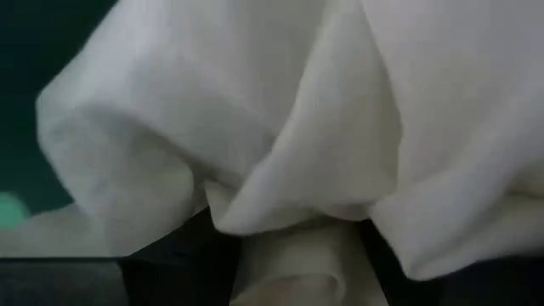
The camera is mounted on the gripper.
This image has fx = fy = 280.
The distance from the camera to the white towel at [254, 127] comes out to 6.8 cm.
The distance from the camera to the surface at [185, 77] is 6.5 cm.
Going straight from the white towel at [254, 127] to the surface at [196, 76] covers 1.8 cm.
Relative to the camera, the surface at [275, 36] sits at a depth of 6.6 cm.
